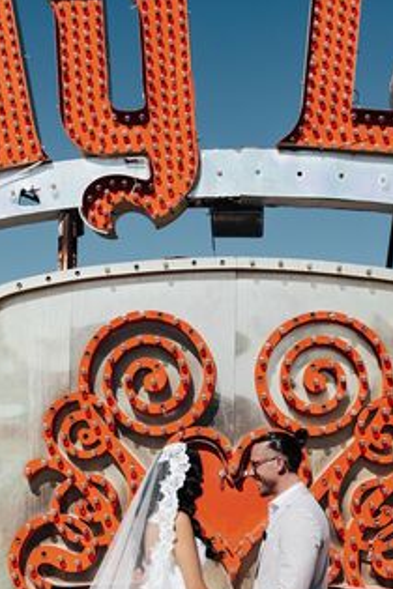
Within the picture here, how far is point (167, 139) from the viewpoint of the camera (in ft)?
29.1

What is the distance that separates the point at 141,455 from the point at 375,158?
3303 millimetres

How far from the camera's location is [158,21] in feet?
30.1

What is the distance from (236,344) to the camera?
7976mm

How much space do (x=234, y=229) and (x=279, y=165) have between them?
714 mm

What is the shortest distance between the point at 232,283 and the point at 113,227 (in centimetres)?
122

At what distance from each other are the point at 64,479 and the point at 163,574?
321cm

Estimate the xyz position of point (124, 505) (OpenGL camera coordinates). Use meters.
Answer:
(-0.57, -1.66, -7.66)

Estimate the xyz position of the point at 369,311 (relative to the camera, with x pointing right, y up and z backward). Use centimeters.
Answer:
(139, -14, -802)

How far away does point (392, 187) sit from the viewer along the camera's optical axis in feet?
28.5

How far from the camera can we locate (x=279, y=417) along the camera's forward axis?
25.5 ft

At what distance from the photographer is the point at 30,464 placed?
7773 millimetres

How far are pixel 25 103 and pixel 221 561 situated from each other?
440cm

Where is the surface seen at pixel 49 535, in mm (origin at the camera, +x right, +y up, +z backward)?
(-1161, -1893, -7656)

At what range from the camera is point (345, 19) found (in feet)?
29.9

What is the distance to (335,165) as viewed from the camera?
345 inches

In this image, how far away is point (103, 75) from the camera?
29.9 ft

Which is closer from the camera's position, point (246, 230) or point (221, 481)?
point (221, 481)

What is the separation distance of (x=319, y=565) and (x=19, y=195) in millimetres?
5124
